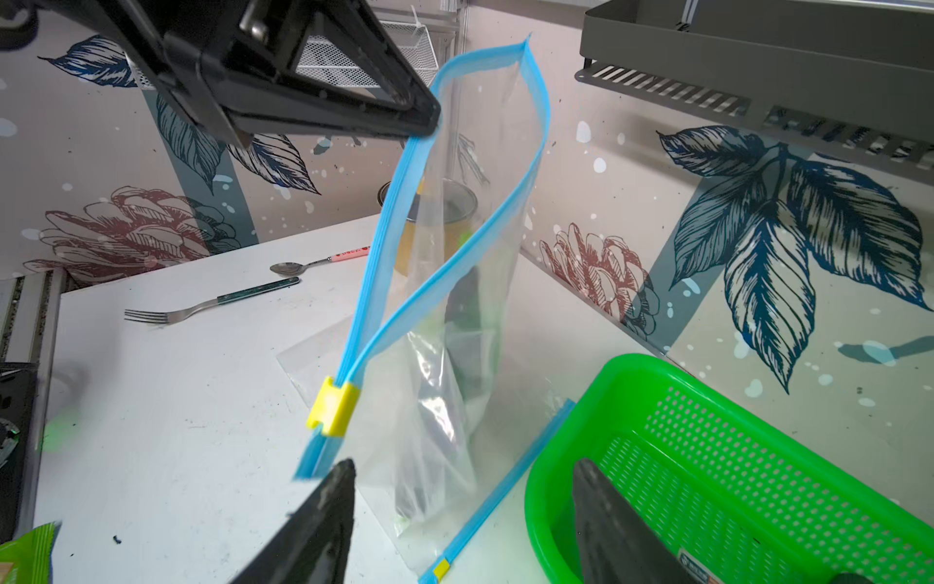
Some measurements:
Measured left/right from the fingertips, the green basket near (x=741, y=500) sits 30 cm to the right.
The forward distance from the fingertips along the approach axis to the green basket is 17 cm.
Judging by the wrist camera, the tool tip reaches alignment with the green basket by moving down.
